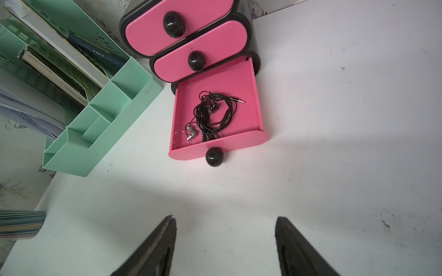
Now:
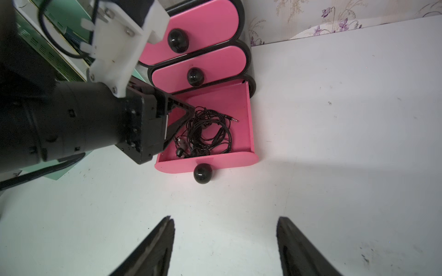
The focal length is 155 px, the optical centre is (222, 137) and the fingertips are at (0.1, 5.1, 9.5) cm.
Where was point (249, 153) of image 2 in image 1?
[258, 131]
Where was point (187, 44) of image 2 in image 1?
[184, 27]
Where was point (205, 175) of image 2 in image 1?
[216, 158]
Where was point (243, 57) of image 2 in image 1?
[244, 32]
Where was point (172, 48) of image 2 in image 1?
[169, 34]
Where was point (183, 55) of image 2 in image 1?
[181, 39]
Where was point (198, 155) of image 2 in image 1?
[208, 139]
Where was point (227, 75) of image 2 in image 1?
[229, 54]
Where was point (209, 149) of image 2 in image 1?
[218, 133]
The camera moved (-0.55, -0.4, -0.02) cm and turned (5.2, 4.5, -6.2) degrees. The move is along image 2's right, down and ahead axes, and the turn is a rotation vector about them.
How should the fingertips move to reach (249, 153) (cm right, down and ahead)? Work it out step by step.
Match in image 1: (258, 131)
Lens distortion: small
Without the rotation = (258, 131) rotated by (-5.2, -4.5, 6.2) degrees = (245, 148)
Parallax in y = 148 − 153 = -5 px, too small to triangulate
Estimated depth ≈ 22.5 cm
Right of the camera = (x − centre x) × depth ÷ focal length = (249 − 222) × 22.5 ÷ 155 = 3.9 cm
Down from the camera = (y − centre y) × depth ÷ focal length = (153 − 137) × 22.5 ÷ 155 = 2.3 cm
From the fingertips = (right, down, depth) − fingertips = (3.9, 2.3, 22.5) − (0.1, 5.1, 9.5) = (3.8, -2.8, 13.0) cm
If I closed now, would that point be between the fingertips? no
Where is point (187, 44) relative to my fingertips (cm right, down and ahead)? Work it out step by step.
Match in image 1: (184, 27)
Lens distortion: small
Without the rotation = (184, 27) rotated by (-5.2, -4.5, 6.2) degrees = (184, 41)
Parallax in x = 184 − 187 = -3 px, too small to triangulate
Estimated depth ≈ 23.2 cm
Right of the camera ≈ -5.1 cm
Down from the camera ≈ -12.9 cm
From the fingertips = (right, down, depth) − fingertips = (-5.1, -12.9, 23.2) − (0.1, 5.1, 9.5) = (-5.2, -18.0, 13.7) cm
If I closed now, would that point be between the fingertips? no
